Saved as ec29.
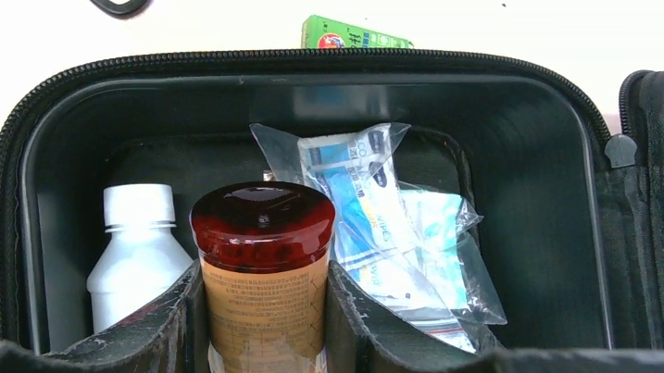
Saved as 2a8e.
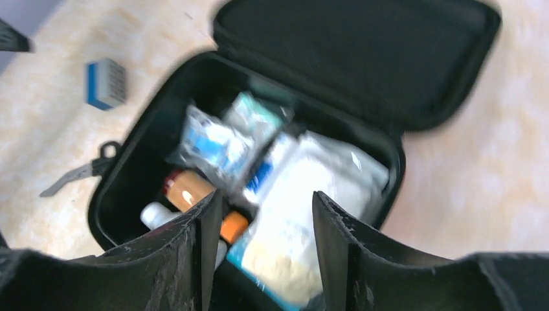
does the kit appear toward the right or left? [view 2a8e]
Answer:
right
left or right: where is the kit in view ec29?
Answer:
left
